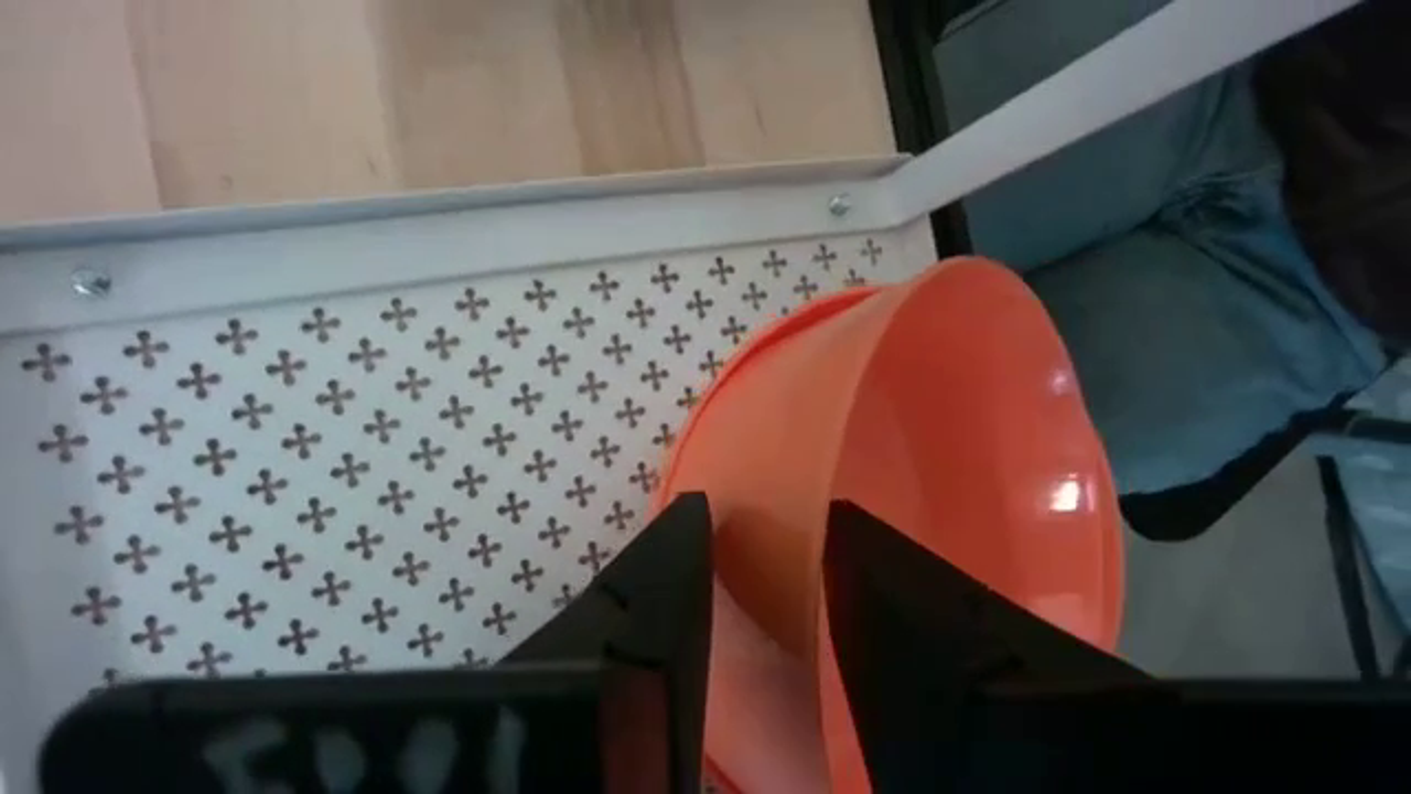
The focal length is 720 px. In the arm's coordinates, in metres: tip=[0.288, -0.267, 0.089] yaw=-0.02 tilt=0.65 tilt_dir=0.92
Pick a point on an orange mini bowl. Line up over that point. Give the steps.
Orange mini bowl: at (894, 404)
Where the gripper would land: (777, 528)
Gap right in the image ≈ 0.050 m
Gap up in the image ≈ 0.028 m
Image right, in the arm's axes = (cos(yaw), sin(yaw)) = (cos(-0.02), sin(-0.02)) = (1.000, -0.020)
Image up, in the arm's axes = (-sin(yaw), cos(yaw)) = (0.020, 1.000)
Move = gap right × image right + gap up × image up = 0.050 × (1.000, -0.020) + 0.028 × (0.020, 1.000) = (0.051, 0.027) m
Goal = tip + move = (0.288, -0.267) + (0.051, 0.027) = (0.339, -0.240) m
Length of the move = √(0.051² + 0.027²) = 0.058 m
Lined up before the move (within 0.02 m)? 0.058 ≥ 0.02, so no
